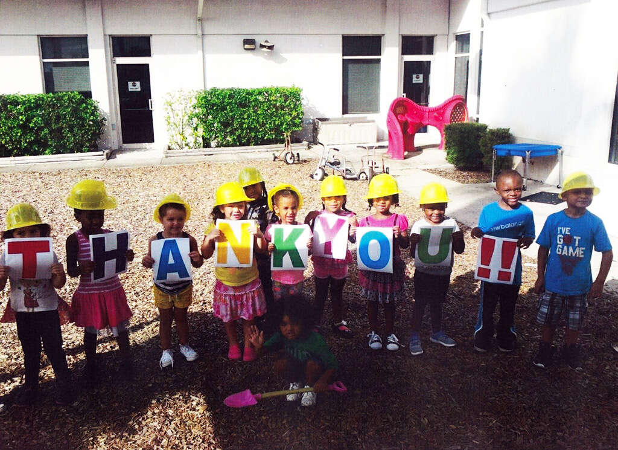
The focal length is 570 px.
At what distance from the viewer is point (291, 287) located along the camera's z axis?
424cm

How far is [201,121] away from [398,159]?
5036 mm

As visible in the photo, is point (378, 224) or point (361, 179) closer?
point (378, 224)

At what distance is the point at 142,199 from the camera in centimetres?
959

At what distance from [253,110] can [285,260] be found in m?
11.0

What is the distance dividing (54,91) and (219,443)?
44.8 feet

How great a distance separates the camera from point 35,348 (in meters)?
3.71

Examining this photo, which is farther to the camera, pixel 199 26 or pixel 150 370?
pixel 199 26

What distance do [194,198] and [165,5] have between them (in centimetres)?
731

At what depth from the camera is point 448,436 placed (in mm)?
3375

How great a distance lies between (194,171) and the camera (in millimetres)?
12055

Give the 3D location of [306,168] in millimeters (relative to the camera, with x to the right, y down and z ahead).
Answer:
(-58, -1190, 12078)

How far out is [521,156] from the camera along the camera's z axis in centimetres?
948

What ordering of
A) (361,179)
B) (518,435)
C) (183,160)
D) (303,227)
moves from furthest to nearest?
(183,160) → (361,179) → (303,227) → (518,435)

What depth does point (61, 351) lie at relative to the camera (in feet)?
12.4

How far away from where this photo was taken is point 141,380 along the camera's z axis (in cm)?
399

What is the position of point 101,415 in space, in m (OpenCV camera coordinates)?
(-1.31, 1.21, 3.61)

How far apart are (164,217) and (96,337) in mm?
1035

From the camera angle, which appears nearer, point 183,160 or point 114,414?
point 114,414

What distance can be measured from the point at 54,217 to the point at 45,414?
215 inches

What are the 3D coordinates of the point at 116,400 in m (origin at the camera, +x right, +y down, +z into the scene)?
(-1.27, 1.16, 3.76)

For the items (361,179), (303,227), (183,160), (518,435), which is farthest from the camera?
(183,160)

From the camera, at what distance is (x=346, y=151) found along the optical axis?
570 inches
